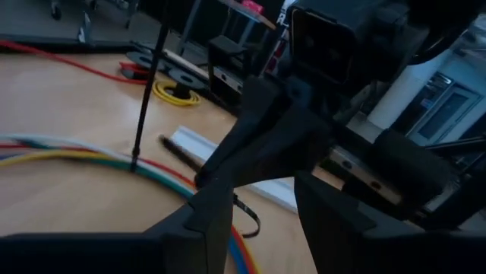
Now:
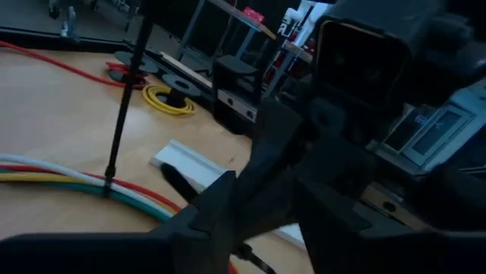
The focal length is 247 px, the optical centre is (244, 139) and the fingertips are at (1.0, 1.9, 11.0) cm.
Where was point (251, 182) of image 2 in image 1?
[231, 144]
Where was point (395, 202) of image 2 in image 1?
[352, 161]
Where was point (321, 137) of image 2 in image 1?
[292, 107]
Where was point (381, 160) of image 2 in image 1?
[341, 128]
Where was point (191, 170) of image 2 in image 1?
[199, 150]
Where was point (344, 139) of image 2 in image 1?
[308, 108]
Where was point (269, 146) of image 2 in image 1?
[250, 115]
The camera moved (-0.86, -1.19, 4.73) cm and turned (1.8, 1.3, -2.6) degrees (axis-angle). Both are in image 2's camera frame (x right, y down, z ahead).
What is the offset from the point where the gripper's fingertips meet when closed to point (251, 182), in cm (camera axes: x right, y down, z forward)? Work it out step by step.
Same point in image 1: (231, 144)
Lens distortion: small
Corrected for the turn = (231, 144) rotated by (-1.8, -1.3, 2.6) degrees = (225, 151)
Disparity in y = 151 − 182 = -31 px
Pixels from centre = 151 − 139 = 12 px
Depth = (focal length × move down − pixels from centre × move ahead) ÷ disparity = (247 × (-1.19) − 12 × 4.73) ÷ (-31) = (-293.93 − 56.76) ÷ (-31) = -350.69 ÷ (-31) = 11.3 cm
Right of the camera = (x − centre x) × depth ÷ focal length = (251 − 244) × 11.3 ÷ 247 = 0.3 cm
Down from the camera = (y − centre y) × depth ÷ focal length = (182 − 139) × 11.3 ÷ 247 = 2.0 cm
From the fingertips = (right, down, depth) − fingertips = (0.3, 2.0, 11.3) − (1.0, 1.9, 11.0) = (-0.7, 0.1, 0.3) cm
Would closing now pinch that exact spot? yes
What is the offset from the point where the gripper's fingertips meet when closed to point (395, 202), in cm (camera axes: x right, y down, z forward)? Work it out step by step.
Same point in image 1: (352, 161)
Lens distortion: small
Corrected for the turn = (352, 161) rotated by (-1.8, -1.3, 2.6) degrees = (344, 173)
Disparity in x = 344 − 395 = -51 px
Pixels from centre = 344 − 244 = 100 px
Depth = (focal length × move right − pixels from centre × move ahead) ÷ disparity = (247 × (-0.86) − 100 × 4.73) ÷ (-51) = (-212.42 − 473) ÷ (-51) = -685.42 ÷ (-51) = 13.4 cm
Right of the camera = (x − centre x) × depth ÷ focal length = (395 − 244) × 13.4 ÷ 247 = 8.2 cm
Down from the camera = (y − centre y) × depth ÷ focal length = (202 − 139) × 13.4 ÷ 247 = 3.4 cm
From the fingertips = (right, down, depth) − fingertips = (8.2, 3.4, 13.4) − (1.0, 1.9, 11.0) = (7.2, 1.5, 2.4) cm
Would closing now pinch that exact spot? no
